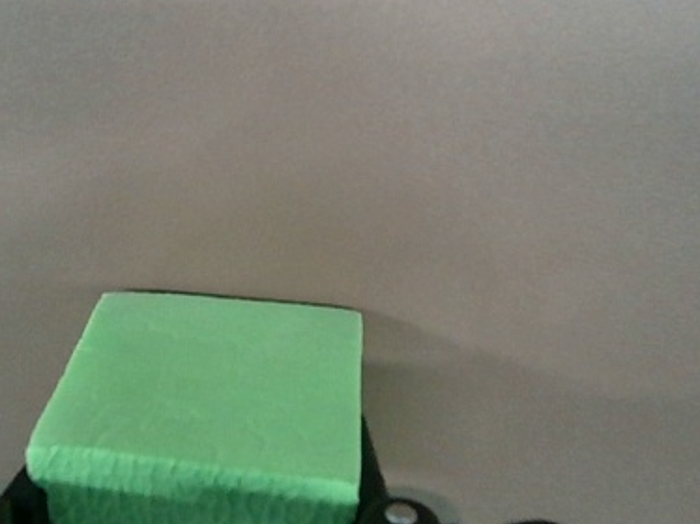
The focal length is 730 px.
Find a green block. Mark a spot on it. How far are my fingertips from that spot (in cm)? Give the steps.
Where the fingertips would meet: pixel (213, 471), depth ≈ 16.4 cm
Green block: pixel (197, 442), depth ≈ 12.1 cm
Ahead = object depth - fingertip depth = 12.1 - 16.4 = -4.3 cm
Right of the fingertips ≈ 0.0 cm
Down from the fingertips ≈ -2.1 cm
Total distance = sqrt(ahead^2 + right^2 + down^2) = sqrt((-4.3)^2 + 0.0^2 + (-2.1)^2) = 4.8 cm
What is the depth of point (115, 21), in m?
0.15
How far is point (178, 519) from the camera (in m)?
0.12
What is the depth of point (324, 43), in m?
0.14
